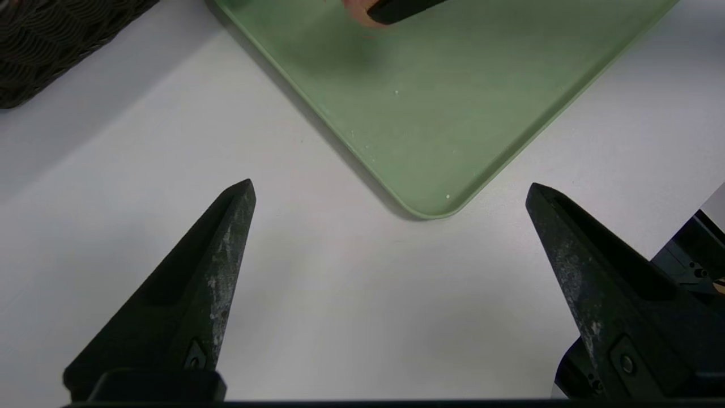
**Question:** Is the surface at (x=247, y=167) out past 5 inches from the camera?
[A] Yes [B] No
**Answer:** [A] Yes

**Question:** camera to the surface at (x=370, y=169) distance pls
[A] 11 inches [B] 6 inches
**Answer:** [A] 11 inches

**Question:** Are the camera and the surface at (x=200, y=328) more than 1.9 inches apart?
[A] Yes [B] No
**Answer:** [A] Yes

**Question:** What is the Euclidean distance between the surface at (x=152, y=127) and the surface at (x=439, y=219)?
[A] 5 inches [B] 3 inches [C] 9 inches
**Answer:** [C] 9 inches

**Question:** What's the distance from my viewpoint to the surface at (x=335, y=140)?
[A] 11 inches [B] 21 inches [C] 6 inches
**Answer:** [A] 11 inches

**Question:** Measure the surface at (x=247, y=167) to the surface at (x=335, y=140), straight line.
[A] 3 inches [B] 2 inches
**Answer:** [A] 3 inches

**Question:** Estimate the distance from the camera to the surface at (x=320, y=86).
[A] 11 inches [B] 7 inches [C] 4 inches [D] 2 inches
**Answer:** [A] 11 inches

**Question:** From this vantage point, how far off is the surface at (x=439, y=219)?
[A] 5 inches [B] 11 inches
**Answer:** [B] 11 inches

